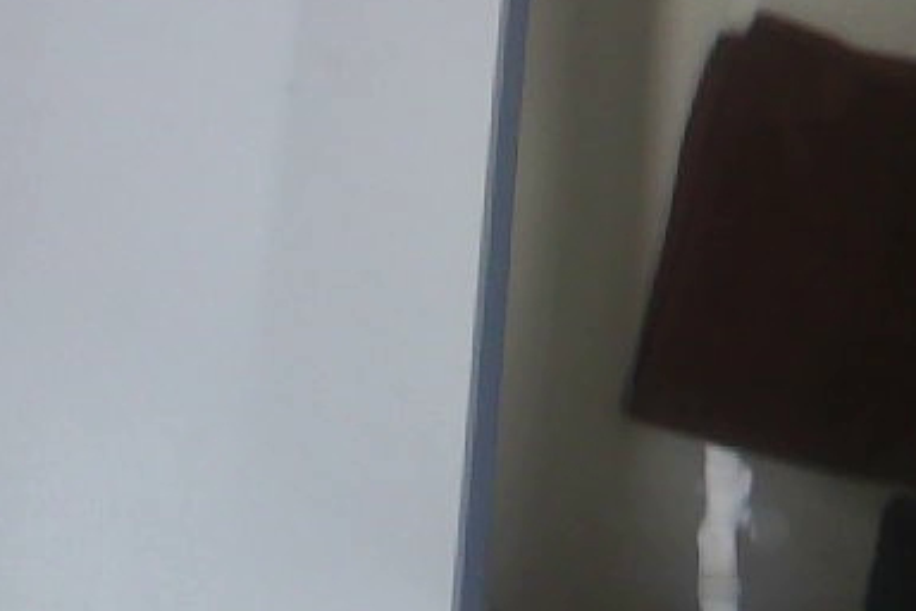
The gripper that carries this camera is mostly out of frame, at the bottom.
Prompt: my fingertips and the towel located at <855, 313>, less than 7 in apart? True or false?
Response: False

